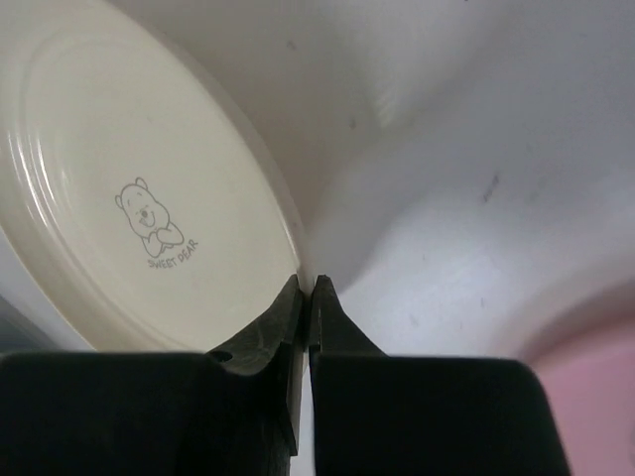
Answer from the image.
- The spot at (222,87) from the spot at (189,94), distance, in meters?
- My estimate is 0.017 meters.
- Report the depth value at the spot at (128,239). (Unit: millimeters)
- That's 202 millimeters.
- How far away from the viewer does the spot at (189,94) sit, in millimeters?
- I'd estimate 154 millimeters.
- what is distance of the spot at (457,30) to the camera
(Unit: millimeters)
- Close to 132 millimeters.
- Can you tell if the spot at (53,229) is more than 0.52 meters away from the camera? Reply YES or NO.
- NO
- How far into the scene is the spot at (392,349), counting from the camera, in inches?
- 8.4 inches from the camera.
